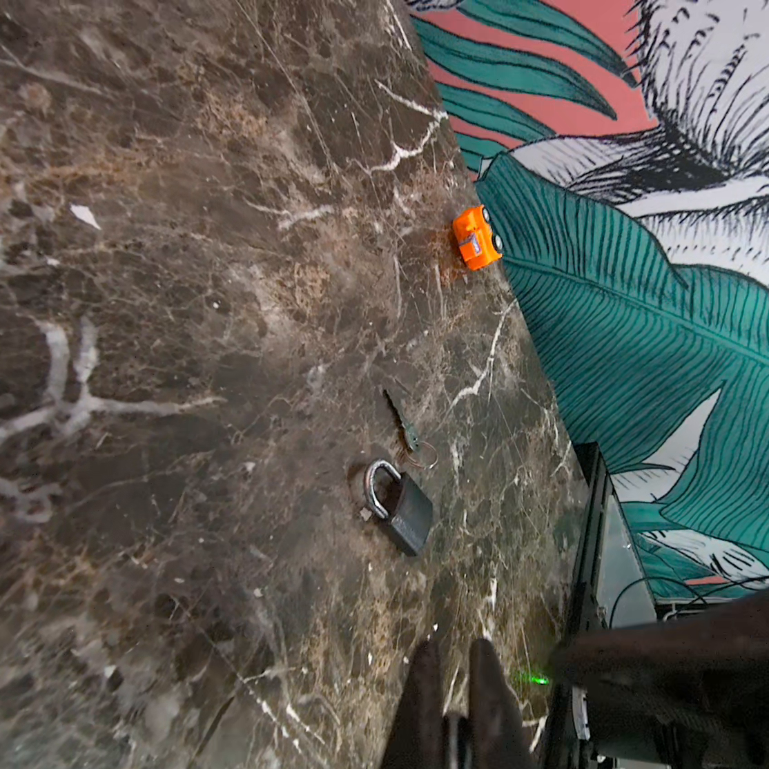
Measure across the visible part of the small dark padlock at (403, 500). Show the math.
True size ≈ 2.9 cm
Opposite edges: (379, 522), (419, 487)
Apparent size = √((419 − 379)² + (522 − 487)²) = 53 px
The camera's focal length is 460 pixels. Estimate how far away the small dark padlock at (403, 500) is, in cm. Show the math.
Depth = focal length × true size / apparent size = 460 × 2.9 / 53 = 25.2 cm
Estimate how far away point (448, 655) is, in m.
0.266
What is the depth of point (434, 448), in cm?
29.9
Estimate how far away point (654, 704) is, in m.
0.132
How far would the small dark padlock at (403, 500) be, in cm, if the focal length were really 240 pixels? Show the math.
Depth = focal length × true size / apparent size = 240 × 2.9 / 53 = 13.1 cm
